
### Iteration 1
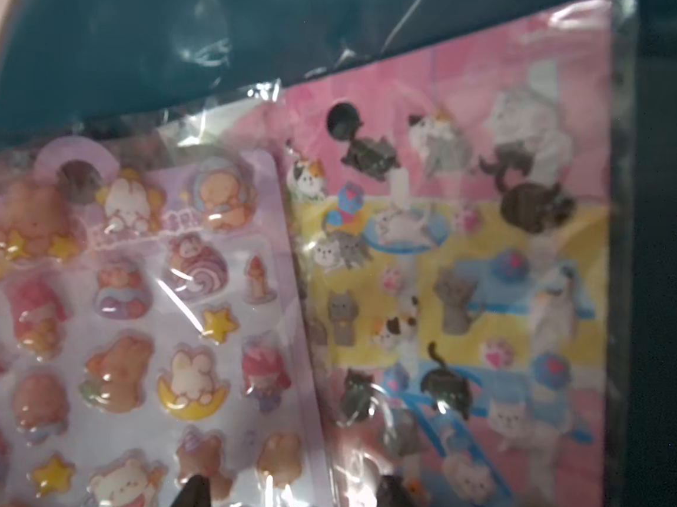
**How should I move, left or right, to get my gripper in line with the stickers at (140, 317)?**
Left


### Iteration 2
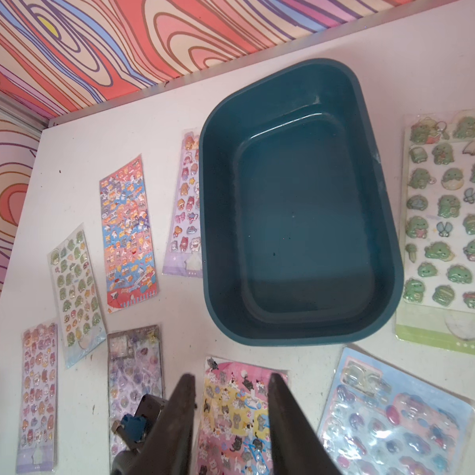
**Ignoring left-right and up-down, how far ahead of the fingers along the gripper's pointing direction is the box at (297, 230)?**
20.8 centimetres

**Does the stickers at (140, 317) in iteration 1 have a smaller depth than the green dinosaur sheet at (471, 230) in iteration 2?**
Yep

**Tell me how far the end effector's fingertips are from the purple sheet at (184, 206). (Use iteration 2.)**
30.9 centimetres

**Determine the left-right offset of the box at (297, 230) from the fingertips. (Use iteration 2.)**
7.5 centimetres right

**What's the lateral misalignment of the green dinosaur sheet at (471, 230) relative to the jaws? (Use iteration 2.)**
20.8 centimetres right

